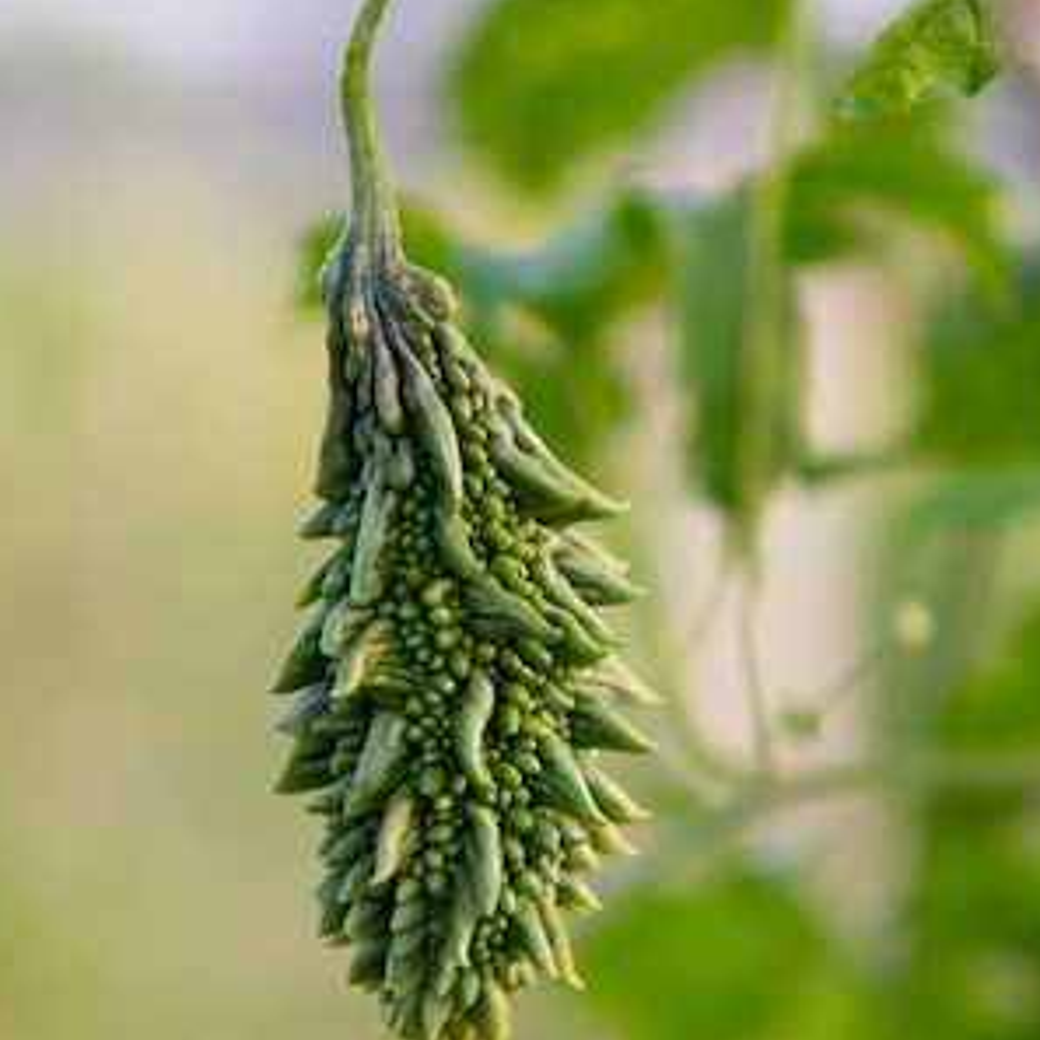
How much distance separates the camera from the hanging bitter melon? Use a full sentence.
The hanging bitter melon lies at roughly 42.9 centimeters from the camera.

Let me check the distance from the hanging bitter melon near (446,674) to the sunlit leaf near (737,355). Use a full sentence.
A string stretched from the hanging bitter melon near (446,674) to the sunlit leaf near (737,355) would measure 17.7 centimeters.

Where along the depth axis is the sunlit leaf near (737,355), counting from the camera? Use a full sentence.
The depth of the sunlit leaf near (737,355) is 59.4 centimeters.

